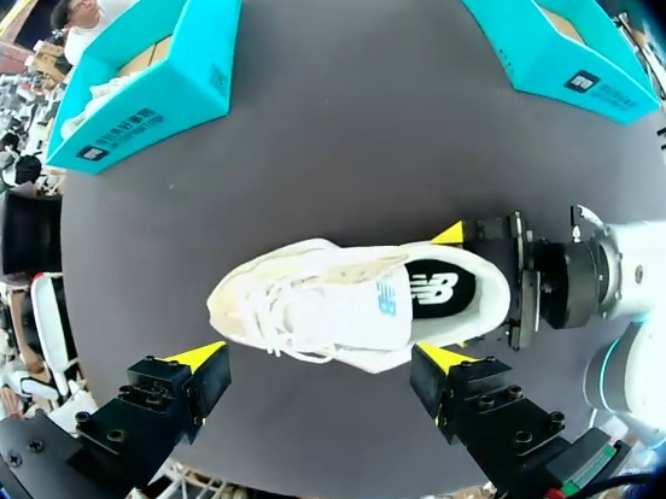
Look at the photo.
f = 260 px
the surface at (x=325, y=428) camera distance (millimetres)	285
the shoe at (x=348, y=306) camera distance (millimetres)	179
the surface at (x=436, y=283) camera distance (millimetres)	226
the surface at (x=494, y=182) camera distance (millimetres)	253
